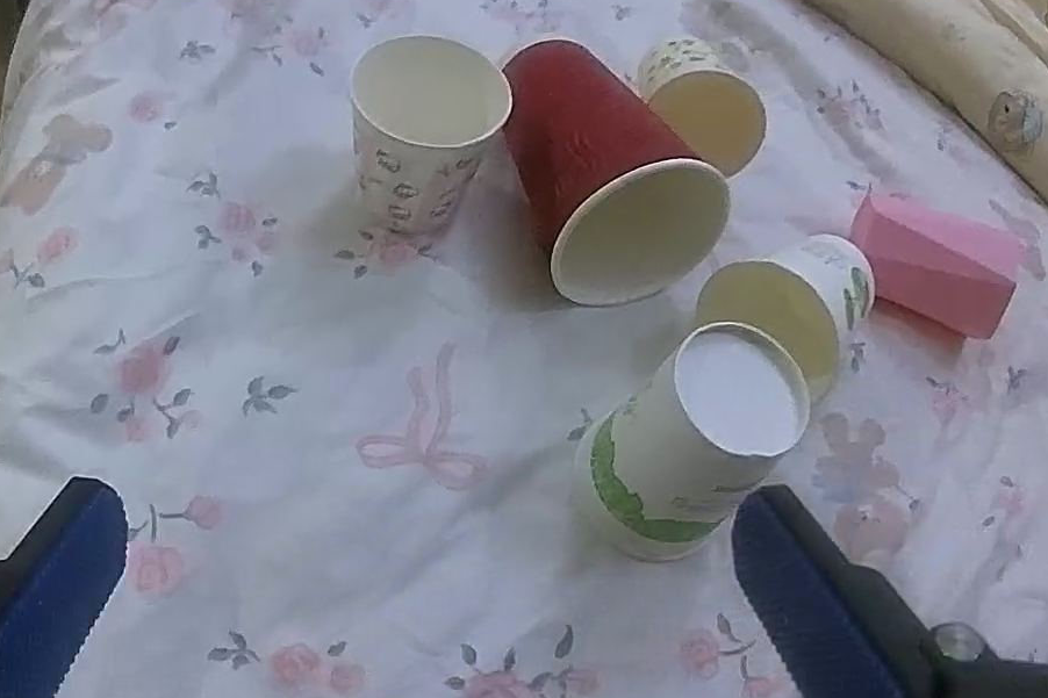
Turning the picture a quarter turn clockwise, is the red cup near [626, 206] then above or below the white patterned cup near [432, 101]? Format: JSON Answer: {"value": "below"}
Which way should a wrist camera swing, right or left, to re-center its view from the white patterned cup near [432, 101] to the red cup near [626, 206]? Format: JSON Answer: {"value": "right"}
